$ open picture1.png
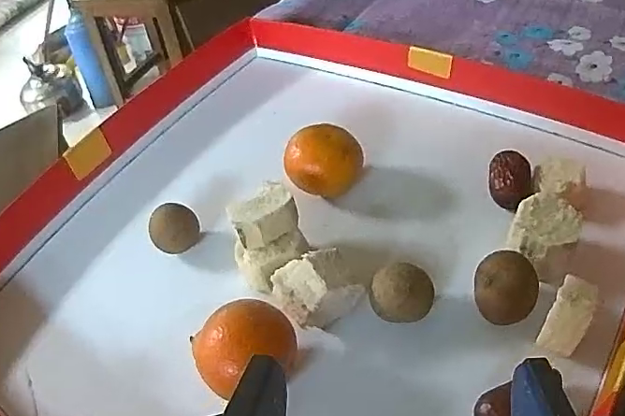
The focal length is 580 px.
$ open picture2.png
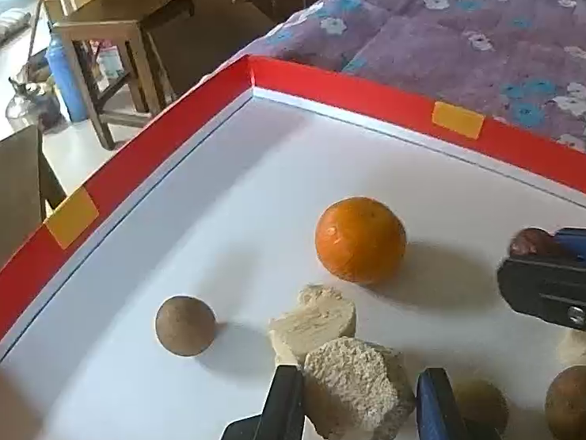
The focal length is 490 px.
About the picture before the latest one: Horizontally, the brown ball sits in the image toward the right.
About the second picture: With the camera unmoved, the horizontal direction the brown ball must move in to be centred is right.
